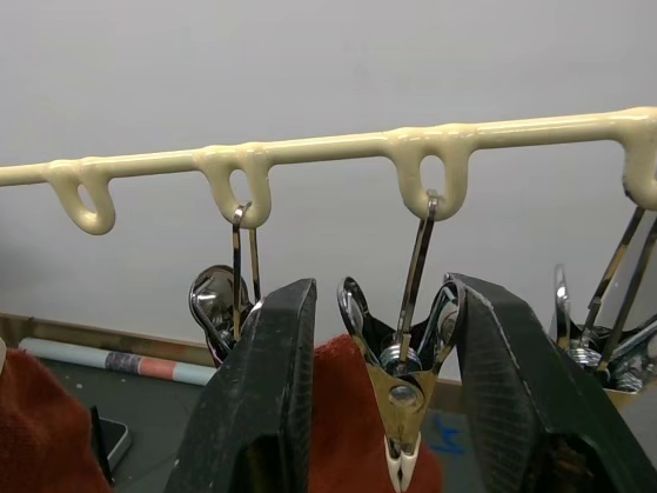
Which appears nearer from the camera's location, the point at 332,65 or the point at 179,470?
the point at 179,470

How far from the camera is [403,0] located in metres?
0.657

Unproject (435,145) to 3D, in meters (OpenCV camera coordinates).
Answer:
(0.025, -0.024, 0.107)

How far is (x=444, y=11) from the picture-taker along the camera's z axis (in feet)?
2.143

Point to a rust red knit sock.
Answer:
(360, 457)

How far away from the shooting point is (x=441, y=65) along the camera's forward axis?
0.690m

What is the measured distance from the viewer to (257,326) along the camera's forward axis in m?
0.077

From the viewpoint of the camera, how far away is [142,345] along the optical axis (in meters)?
1.114

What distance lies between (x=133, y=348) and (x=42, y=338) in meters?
0.263

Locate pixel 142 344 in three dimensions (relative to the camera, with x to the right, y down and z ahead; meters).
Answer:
(-0.442, 0.233, 1.111)

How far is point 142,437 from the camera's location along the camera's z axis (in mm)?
978

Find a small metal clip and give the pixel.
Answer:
[397,367]

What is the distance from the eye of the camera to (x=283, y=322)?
3.06 inches

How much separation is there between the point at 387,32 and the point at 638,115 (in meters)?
0.656

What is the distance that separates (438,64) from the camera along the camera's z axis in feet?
2.263

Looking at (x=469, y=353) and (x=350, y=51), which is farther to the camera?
(x=350, y=51)

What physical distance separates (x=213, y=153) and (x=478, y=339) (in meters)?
0.079

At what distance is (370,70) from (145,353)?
2.769ft

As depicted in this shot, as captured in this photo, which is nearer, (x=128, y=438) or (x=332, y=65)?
(x=332, y=65)
